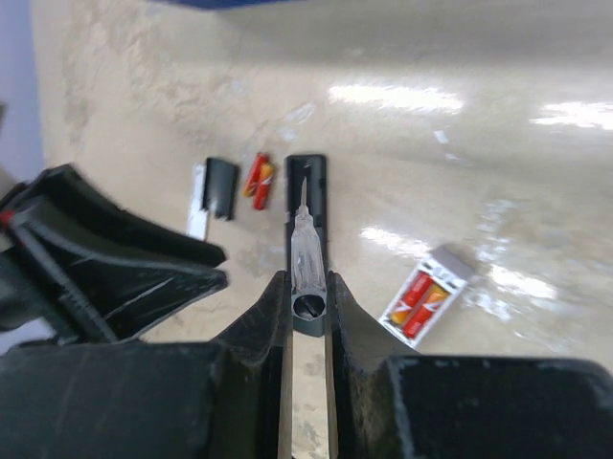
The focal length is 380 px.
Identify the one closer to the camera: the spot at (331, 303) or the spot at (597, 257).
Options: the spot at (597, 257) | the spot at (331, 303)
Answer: the spot at (331, 303)
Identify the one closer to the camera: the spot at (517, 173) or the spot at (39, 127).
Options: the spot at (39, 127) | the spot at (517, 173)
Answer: the spot at (517, 173)
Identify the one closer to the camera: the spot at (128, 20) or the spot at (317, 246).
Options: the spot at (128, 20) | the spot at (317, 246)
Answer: the spot at (317, 246)
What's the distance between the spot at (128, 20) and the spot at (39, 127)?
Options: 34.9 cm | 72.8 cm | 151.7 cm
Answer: 34.9 cm
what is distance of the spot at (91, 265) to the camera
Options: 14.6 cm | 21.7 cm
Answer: 21.7 cm
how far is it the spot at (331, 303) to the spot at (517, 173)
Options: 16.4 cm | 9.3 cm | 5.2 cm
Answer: 16.4 cm
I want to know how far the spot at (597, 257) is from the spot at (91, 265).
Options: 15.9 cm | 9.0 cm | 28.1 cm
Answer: 28.1 cm
